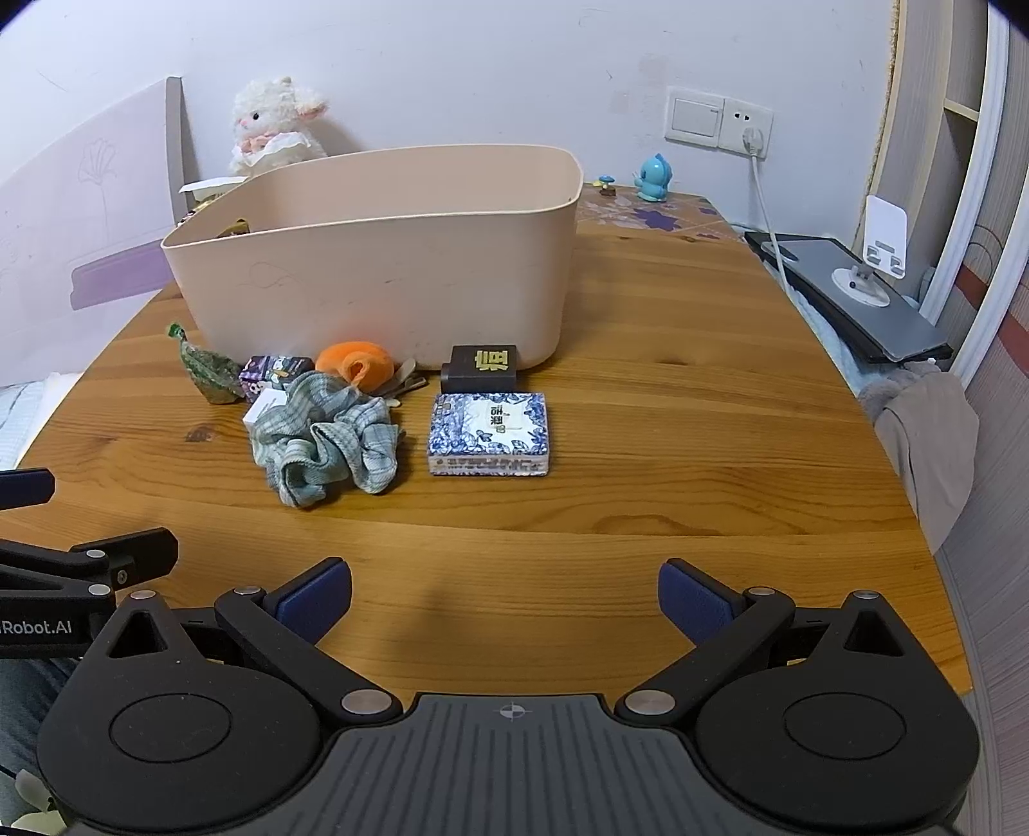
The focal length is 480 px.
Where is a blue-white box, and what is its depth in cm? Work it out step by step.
Position in the image: (498, 433)
Endpoints: (429, 434), (548, 434)
Apparent size = 548 - 429 = 119 px
Real size ≈ 6.2 cm
Distance from the camera = focal length * real size / apparent size = 480 * 6.2 / 119 = 25.0 cm
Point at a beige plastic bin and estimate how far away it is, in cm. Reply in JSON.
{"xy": [426, 251], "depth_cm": 23.7}
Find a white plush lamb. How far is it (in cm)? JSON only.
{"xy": [273, 114], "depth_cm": 47.1}
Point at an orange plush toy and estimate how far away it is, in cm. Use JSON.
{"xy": [362, 364], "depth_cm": 25.7}
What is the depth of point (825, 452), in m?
0.268
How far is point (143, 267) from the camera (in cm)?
61.5
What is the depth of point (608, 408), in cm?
29.4
